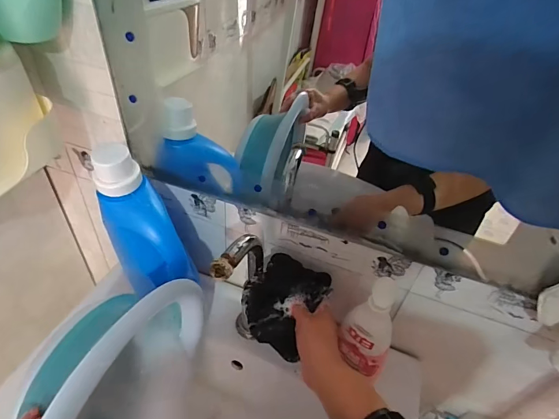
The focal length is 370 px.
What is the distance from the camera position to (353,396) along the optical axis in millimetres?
396

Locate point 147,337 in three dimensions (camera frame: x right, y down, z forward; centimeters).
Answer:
(-19.4, 18.8, 54.5)

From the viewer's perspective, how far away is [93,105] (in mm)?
542

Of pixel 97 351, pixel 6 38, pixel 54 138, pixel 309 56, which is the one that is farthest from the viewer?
pixel 309 56

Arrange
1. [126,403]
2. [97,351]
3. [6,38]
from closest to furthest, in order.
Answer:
[97,351]
[6,38]
[126,403]

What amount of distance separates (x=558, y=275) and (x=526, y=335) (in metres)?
0.124

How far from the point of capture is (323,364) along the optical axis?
0.426 metres

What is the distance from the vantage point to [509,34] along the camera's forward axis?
0.216 metres

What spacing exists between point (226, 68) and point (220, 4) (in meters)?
0.208

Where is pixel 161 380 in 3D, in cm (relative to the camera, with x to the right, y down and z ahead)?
(-17.1, 24.9, 53.7)

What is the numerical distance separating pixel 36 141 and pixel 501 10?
1.588ft

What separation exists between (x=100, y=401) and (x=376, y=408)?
372 mm

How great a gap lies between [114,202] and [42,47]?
0.781 ft

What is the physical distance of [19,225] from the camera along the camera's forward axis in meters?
0.672

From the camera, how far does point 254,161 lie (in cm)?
72.0

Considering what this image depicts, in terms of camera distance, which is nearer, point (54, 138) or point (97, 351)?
point (97, 351)

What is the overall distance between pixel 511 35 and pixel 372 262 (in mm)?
368

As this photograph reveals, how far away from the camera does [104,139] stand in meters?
0.573

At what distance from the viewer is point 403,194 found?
659 mm

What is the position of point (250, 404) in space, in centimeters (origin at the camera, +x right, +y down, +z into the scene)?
(-5.1, 34.9, 66.2)

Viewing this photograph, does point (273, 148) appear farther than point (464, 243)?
Yes

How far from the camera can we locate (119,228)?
20.69 inches

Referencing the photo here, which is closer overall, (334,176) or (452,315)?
(452,315)
